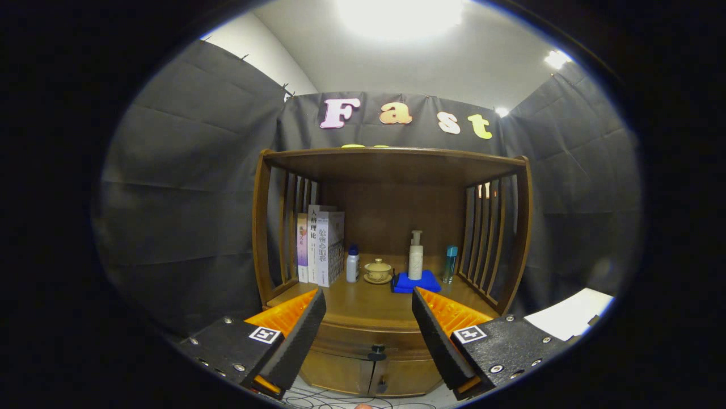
| the point at [467, 274] or the point at [346, 329] farther away | point at [467, 274] |
| camera-to-point at [253, 137] distance (millimeters) | 912 |
| farther of the point at [377, 125] and the point at [507, 165] | point at [377, 125] |
